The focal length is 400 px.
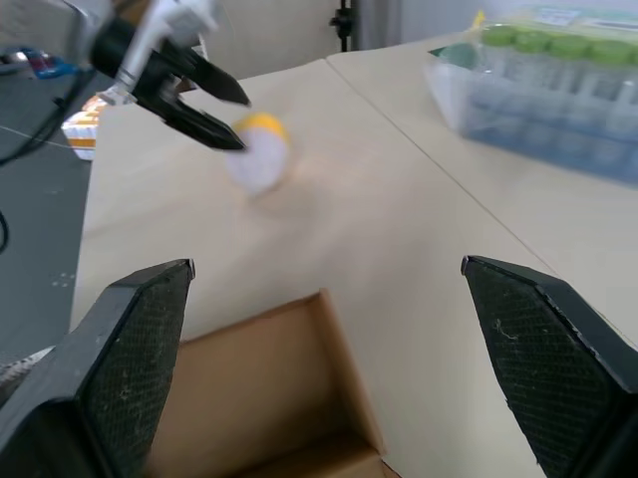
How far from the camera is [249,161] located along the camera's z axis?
0.39m

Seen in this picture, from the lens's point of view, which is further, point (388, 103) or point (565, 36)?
point (388, 103)

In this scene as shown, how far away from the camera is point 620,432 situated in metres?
0.06

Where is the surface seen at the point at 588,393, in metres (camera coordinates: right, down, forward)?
(0.042, 0.024, 0.061)

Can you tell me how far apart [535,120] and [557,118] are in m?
0.02

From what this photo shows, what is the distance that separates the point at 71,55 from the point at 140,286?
0.921 ft

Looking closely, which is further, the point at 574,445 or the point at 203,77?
the point at 203,77

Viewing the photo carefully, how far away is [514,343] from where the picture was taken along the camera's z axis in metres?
0.08

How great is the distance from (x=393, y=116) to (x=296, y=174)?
0.567 feet

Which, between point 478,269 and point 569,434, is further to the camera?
point 478,269

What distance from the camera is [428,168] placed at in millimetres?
437

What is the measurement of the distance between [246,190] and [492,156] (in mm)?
273

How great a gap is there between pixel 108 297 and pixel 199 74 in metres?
0.31

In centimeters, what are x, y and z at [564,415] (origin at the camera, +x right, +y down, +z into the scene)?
(4.2, 3.0, 6.6)

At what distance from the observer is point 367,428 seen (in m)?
0.19

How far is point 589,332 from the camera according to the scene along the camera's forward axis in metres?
0.06

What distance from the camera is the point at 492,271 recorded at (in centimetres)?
8.9

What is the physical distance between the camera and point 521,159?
16.66 inches

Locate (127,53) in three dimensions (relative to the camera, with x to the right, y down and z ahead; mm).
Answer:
(-129, -127, 275)

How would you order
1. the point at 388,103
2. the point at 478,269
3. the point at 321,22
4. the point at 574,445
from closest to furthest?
the point at 574,445 < the point at 478,269 < the point at 388,103 < the point at 321,22

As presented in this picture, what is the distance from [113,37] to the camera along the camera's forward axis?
27.6cm

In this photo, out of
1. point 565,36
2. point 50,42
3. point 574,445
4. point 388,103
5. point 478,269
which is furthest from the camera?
point 388,103
